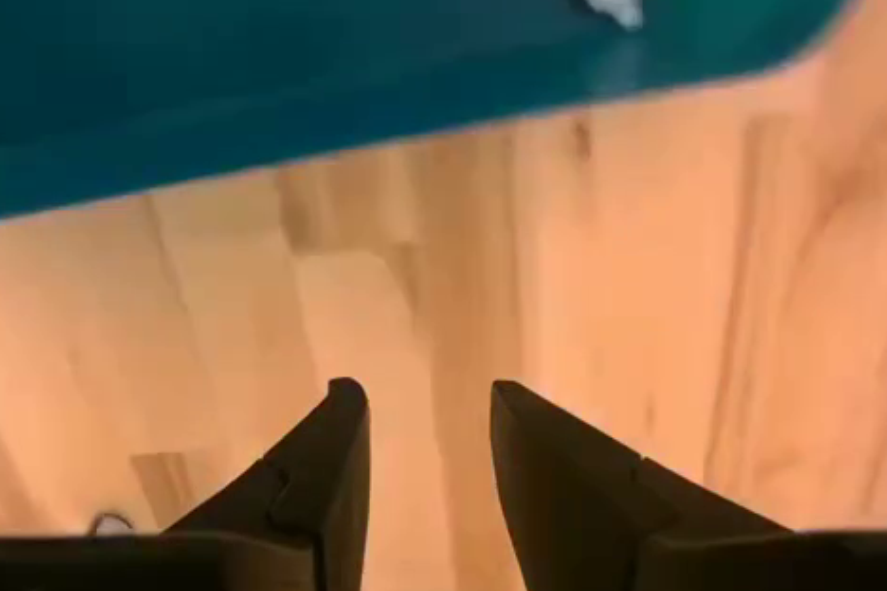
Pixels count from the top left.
- What's the offset between my fingertips and the blue tray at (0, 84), per axis of my own frame?
- Left 12.9 cm, then up 5.1 cm, then forward 11.1 cm
